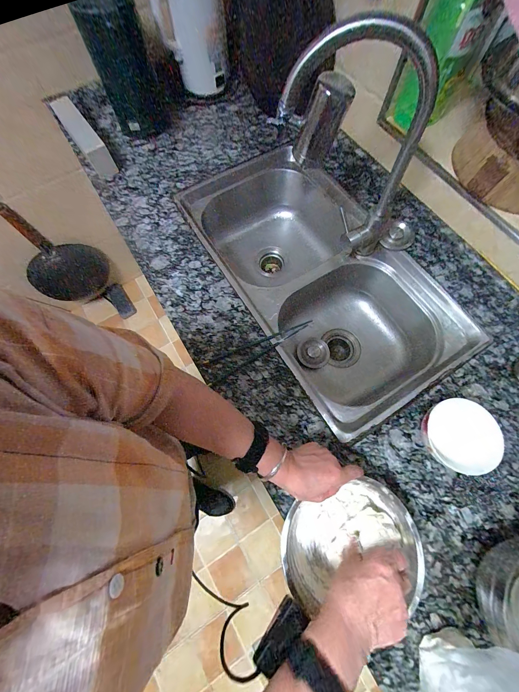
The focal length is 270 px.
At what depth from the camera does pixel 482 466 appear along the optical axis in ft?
1.413

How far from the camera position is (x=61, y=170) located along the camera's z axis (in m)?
0.869

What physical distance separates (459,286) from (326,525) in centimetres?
56.5

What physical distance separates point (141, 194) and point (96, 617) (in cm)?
83.8

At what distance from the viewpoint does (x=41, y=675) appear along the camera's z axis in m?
0.140

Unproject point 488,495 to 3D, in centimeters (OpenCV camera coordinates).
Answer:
(38.9, 25.4, 46.0)

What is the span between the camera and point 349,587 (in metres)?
0.317

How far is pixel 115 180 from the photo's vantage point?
2.417 feet

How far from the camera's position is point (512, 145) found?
443 mm

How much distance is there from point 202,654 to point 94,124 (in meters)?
1.863

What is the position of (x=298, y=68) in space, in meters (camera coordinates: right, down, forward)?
(0.052, -0.371, 0.363)

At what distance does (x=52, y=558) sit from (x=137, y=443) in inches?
3.48

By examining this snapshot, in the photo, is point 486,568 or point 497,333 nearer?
point 486,568

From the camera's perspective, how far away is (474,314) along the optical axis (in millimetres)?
593

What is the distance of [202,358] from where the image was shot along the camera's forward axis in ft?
1.833

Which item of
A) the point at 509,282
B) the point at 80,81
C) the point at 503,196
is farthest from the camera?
the point at 80,81

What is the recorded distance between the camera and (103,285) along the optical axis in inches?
26.99

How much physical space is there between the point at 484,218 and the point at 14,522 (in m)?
0.771

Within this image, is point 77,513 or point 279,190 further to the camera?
point 279,190

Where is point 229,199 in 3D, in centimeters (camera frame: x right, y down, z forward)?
(-9.0, -43.6, 80.5)

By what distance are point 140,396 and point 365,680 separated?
1.475 metres

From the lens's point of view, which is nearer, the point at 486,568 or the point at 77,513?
the point at 77,513

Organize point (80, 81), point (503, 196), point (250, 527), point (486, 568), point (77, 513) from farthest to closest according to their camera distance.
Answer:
point (250, 527), point (80, 81), point (503, 196), point (486, 568), point (77, 513)
